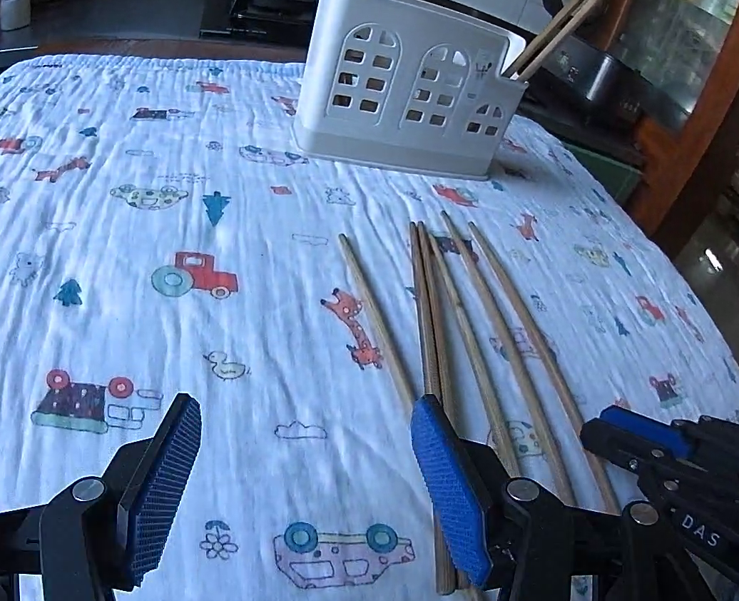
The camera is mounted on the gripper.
range to the surface at column 152, row 543: 7 cm
measured distance the surface at column 465, row 165 to the surface at column 86, row 499: 39 cm
farther target (the surface at column 86, row 499, the surface at column 444, row 369): the surface at column 444, row 369
depth of the surface at column 465, row 165: 39 cm
